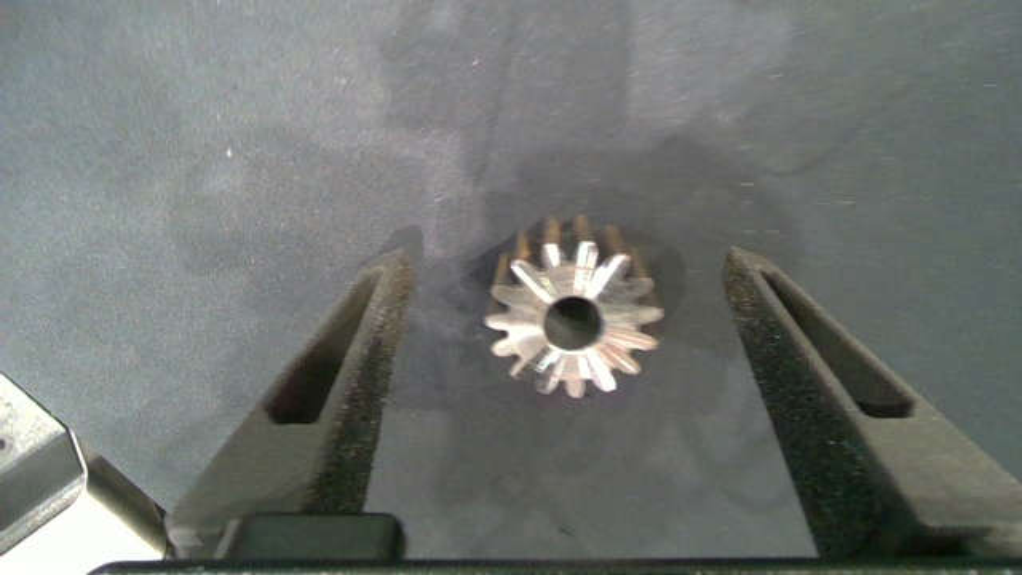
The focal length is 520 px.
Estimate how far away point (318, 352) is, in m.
0.094
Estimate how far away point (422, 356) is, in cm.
15.9
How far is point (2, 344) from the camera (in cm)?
16.4
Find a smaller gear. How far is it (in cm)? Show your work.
Location: (570, 325)
Endpoints: (493, 290), (651, 323)
Apparent size = sqrt((651 - 493)^2 + (323 - 290)^2) = 161 px
Actual size ≈ 3.8 cm
Depth = focal length * actual size / apparent size = 520 * 3.8 / 161 = 12.3 cm
